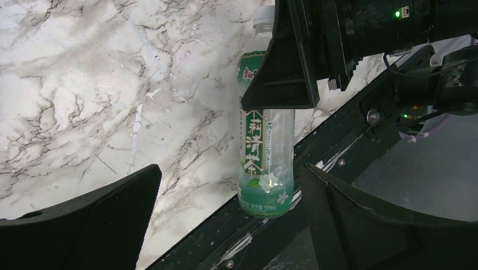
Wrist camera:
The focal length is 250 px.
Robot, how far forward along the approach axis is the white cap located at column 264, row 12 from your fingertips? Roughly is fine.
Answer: Around 0.18 metres forward.
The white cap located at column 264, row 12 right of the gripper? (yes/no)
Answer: Yes.
